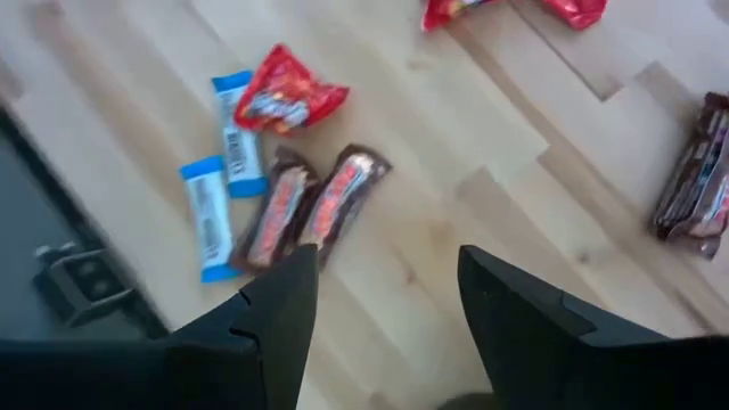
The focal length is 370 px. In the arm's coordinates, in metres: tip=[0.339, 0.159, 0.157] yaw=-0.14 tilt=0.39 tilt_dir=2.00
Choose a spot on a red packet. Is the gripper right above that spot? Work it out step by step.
Red packet: at (285, 97)
Spot straight below the gripper: (427, 221)
Gap right in the image ≈ -0.100 m
Gap up in the image ≈ 0.089 m
Image right, in the arm's axes = (cos(yaw), sin(yaw)) = (cos(-0.14), sin(-0.14)) = (0.990, -0.140)
Image up, in the arm's axes = (-sin(yaw), cos(yaw)) = (0.140, 0.990)
Move = gap right × image right + gap up × image up = -0.100 × (0.990, -0.140) + 0.089 × (0.140, 0.990) = (-0.087, 0.102) m
Target = tip + move = (0.339, 0.159) + (-0.087, 0.102) = (0.252, 0.261) m
Length of the move = √((-0.087)² + 0.102²) = 0.134 m
Lined up (within 0.02 m)? 0.134 ≥ 0.02, so no
